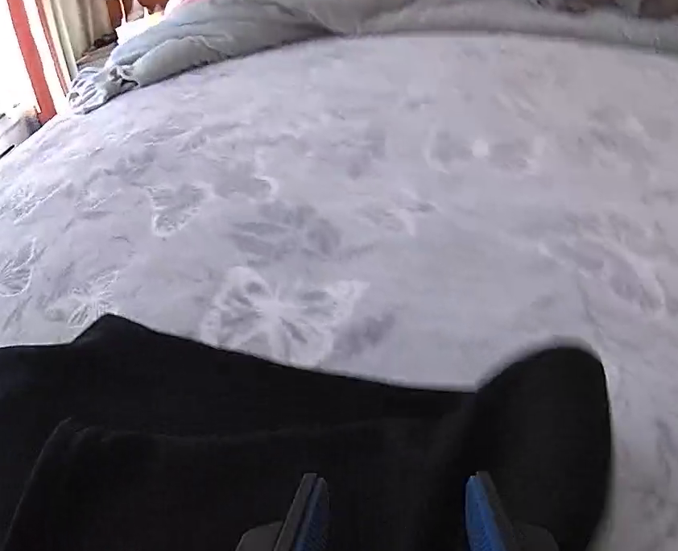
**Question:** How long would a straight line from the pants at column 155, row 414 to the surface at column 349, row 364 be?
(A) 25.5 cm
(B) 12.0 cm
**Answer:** B

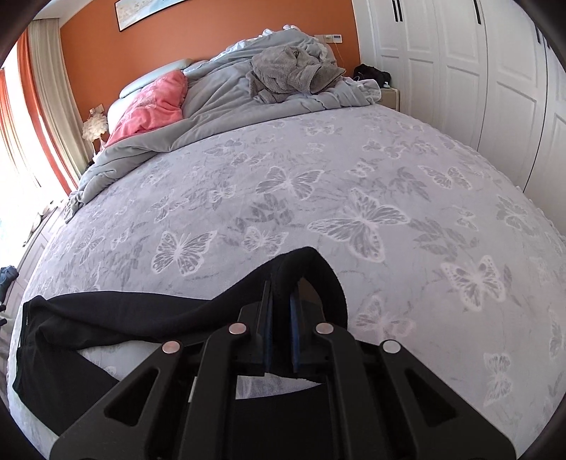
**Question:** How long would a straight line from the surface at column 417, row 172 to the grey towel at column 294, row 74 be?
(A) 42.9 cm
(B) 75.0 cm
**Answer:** B

